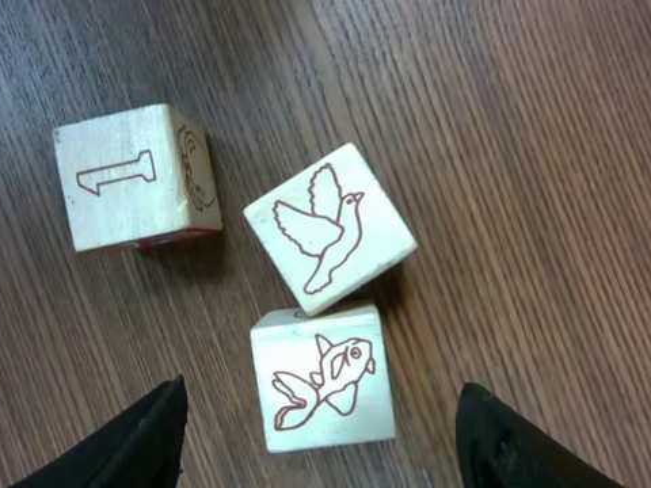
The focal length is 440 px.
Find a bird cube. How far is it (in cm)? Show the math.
Position in the image: (330, 228)
Edge pixels: (275, 264), (385, 194)
Apparent size = sqrt((385 - 275)**2 + (264 - 194)**2) = 130 px
Actual size ~ 2.9 cm
Depth = focal length * actual size / apparent size = 440 * 2.9 / 130 = 9.8 cm
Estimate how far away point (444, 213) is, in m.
0.127
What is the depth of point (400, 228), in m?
0.097
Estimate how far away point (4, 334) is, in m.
0.131
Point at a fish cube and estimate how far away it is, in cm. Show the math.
Position in the image: (320, 353)
Edge pixels: (258, 384), (387, 368)
Apparent size = sqrt((387 - 258)**2 + (384 - 368)**2) = 130 px
Actual size ~ 2.9 cm
Depth = focal length * actual size / apparent size = 440 * 2.9 / 130 = 9.8 cm
